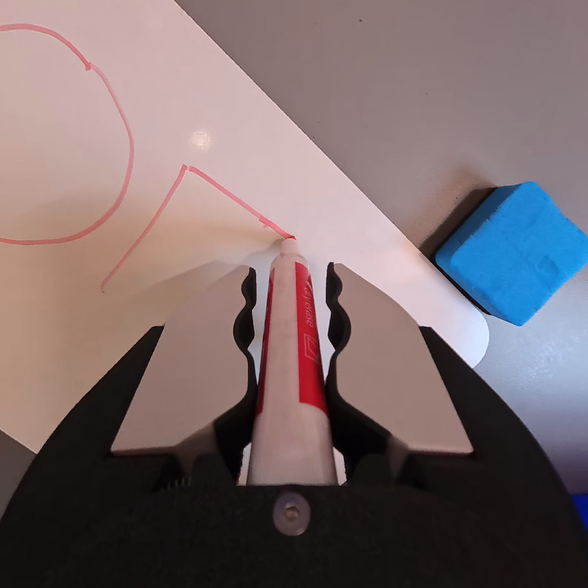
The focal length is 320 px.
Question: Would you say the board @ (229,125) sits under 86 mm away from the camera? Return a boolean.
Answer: false

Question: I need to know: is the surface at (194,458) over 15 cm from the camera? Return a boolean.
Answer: false

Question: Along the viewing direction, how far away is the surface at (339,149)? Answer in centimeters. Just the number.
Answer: 15.3

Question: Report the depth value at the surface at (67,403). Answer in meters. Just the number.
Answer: 0.181

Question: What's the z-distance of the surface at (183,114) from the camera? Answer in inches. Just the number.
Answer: 5.8

